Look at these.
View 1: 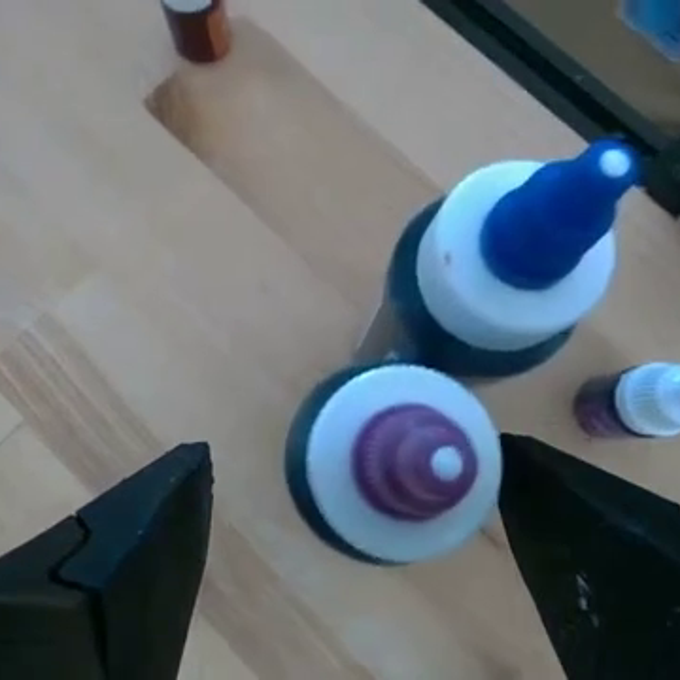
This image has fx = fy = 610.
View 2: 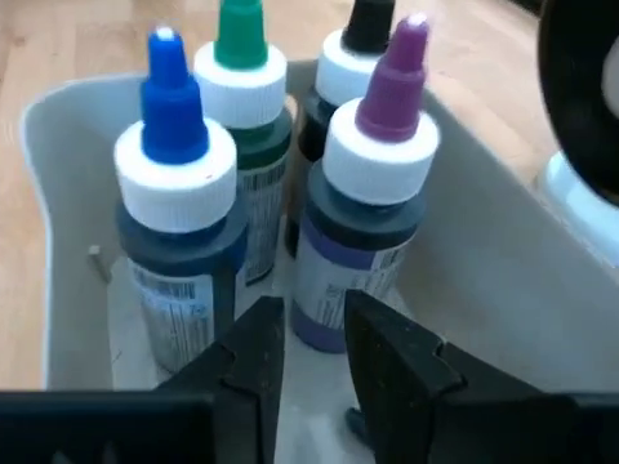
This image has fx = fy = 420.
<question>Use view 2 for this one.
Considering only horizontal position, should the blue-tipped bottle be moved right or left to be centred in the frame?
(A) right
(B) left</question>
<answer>A</answer>
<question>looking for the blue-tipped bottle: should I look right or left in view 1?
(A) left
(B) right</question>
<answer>B</answer>
